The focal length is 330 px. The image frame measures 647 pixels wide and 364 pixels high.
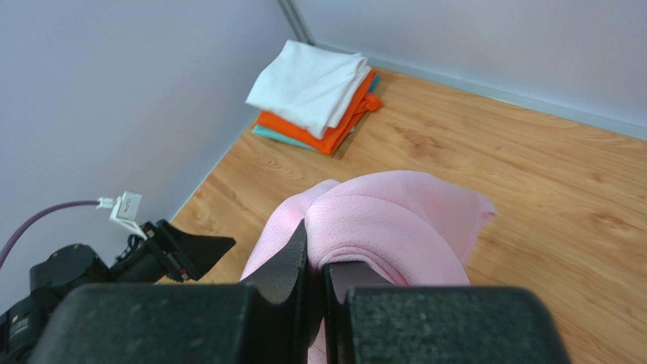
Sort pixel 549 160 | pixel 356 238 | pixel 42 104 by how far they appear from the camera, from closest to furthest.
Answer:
pixel 356 238 → pixel 549 160 → pixel 42 104

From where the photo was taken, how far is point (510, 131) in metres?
0.589

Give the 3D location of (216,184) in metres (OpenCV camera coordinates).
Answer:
(-0.254, 0.009, 0.804)

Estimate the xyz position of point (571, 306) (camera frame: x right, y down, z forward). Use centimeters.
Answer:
(35.1, 17.4, 44.7)

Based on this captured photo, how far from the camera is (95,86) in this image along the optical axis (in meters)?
0.624

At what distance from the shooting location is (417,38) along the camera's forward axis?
2.140 ft

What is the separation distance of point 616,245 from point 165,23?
87.2 cm

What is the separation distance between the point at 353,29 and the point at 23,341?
30.73 inches

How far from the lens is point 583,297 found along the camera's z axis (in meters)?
0.447

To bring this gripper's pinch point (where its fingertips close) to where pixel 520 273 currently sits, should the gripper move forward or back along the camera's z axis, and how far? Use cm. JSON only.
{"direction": "forward", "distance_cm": 33.8}

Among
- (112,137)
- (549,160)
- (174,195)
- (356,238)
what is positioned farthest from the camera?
(174,195)

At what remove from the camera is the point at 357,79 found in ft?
2.141

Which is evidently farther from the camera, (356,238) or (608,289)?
(608,289)

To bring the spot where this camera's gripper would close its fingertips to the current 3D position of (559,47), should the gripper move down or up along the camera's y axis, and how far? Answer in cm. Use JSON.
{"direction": "up", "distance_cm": 22.0}

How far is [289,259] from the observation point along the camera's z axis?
0.092 metres

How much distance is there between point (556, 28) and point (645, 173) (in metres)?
0.256

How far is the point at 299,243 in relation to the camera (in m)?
0.106

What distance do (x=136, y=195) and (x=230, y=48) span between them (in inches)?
18.24

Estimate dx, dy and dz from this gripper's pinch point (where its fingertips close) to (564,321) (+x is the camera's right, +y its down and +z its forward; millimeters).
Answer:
(337, 176, 294)

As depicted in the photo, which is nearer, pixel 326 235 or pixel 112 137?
pixel 326 235

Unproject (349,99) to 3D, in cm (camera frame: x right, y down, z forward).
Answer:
(6.0, -16.5, 66.0)

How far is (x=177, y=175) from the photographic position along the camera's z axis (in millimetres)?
824

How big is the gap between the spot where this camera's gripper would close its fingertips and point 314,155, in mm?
587

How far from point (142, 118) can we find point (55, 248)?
34.2 cm

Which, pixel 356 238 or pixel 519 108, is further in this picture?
pixel 519 108

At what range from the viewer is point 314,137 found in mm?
685

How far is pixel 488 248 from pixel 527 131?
230 millimetres
